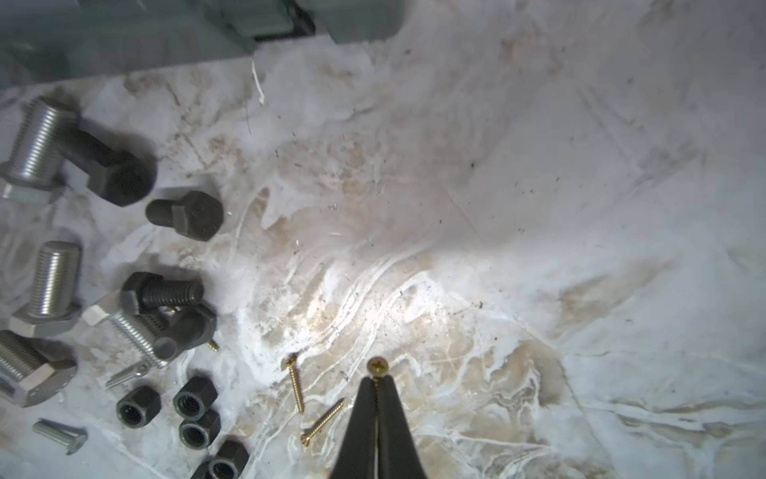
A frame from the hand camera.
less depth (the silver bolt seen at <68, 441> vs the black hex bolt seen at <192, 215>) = the black hex bolt
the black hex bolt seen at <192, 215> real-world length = 0.04 metres
